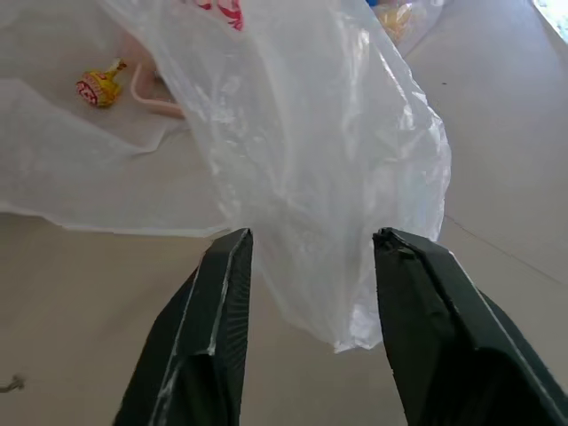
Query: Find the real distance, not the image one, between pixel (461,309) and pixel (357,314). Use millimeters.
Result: 47 millimetres
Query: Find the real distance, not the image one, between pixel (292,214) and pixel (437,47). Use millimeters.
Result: 282 millimetres
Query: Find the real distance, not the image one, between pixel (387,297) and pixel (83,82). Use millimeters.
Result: 243 millimetres
